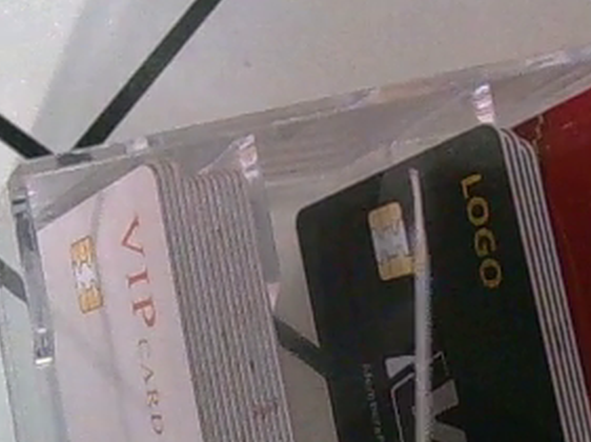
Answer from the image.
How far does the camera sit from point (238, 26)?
Somewhere near 6.9 in.
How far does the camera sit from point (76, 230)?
Somewhere near 5.4 in.
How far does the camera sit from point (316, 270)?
Somewhere near 4.7 in.
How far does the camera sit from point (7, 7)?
Somewhere near 6.8 in.
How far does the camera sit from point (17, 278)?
Somewhere near 6.5 in.
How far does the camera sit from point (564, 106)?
Somewhere near 4.4 in.
